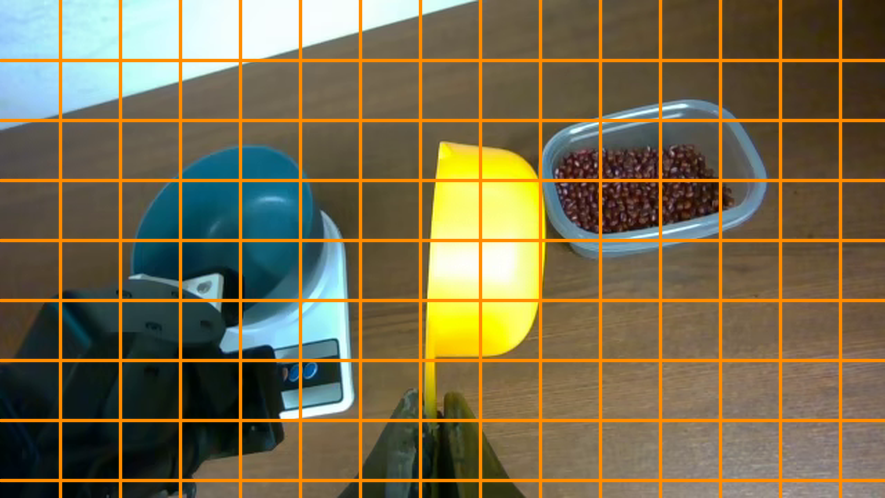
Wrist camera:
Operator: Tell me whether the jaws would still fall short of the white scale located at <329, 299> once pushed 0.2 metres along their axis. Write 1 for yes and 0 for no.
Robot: 1
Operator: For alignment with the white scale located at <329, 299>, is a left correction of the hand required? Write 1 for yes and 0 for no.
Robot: 1
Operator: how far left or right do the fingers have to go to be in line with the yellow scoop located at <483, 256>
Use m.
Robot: About 0.010 metres right, I think.
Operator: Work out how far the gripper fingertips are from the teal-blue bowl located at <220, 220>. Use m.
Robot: Looks like 0.421 metres.
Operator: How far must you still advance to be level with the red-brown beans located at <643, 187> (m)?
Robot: Roughly 0.299 metres ahead of the tips.
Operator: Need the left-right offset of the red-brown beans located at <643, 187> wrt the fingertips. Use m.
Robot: It's 0.173 metres right.
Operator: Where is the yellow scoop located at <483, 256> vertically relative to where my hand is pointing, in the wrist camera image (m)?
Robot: It's 0.028 metres up.
